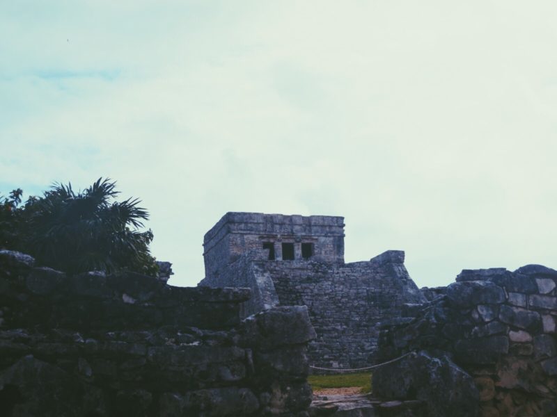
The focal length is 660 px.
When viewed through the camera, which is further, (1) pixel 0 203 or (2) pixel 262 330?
(1) pixel 0 203

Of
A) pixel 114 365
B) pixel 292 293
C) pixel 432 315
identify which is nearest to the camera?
pixel 114 365

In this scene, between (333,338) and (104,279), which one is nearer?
(104,279)

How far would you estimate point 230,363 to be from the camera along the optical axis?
204 inches

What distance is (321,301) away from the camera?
20.0 metres

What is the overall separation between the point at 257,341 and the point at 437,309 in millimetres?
2005

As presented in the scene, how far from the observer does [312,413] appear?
538 centimetres

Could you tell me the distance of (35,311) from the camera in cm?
494

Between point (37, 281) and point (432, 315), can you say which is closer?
point (37, 281)

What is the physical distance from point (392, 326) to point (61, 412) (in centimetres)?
357

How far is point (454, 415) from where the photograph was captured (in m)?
5.82

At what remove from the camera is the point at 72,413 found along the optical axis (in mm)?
4762

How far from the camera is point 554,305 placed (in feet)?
21.1

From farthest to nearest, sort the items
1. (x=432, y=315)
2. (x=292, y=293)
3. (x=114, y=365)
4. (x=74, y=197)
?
(x=292, y=293)
(x=74, y=197)
(x=432, y=315)
(x=114, y=365)

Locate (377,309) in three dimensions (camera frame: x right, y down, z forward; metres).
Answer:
(3.01, 3.10, 20.06)

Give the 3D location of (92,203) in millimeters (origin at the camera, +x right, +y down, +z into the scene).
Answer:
(-4328, -105, 15258)

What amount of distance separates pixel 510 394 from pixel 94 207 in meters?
11.3

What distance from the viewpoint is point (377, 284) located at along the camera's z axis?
841 inches

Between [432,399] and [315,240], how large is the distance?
23.2 m

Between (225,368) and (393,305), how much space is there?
1583 centimetres

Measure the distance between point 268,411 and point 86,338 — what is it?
5.00 ft

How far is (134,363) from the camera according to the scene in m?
4.95

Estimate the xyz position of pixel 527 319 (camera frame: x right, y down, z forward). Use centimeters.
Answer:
(238, 106, 629)
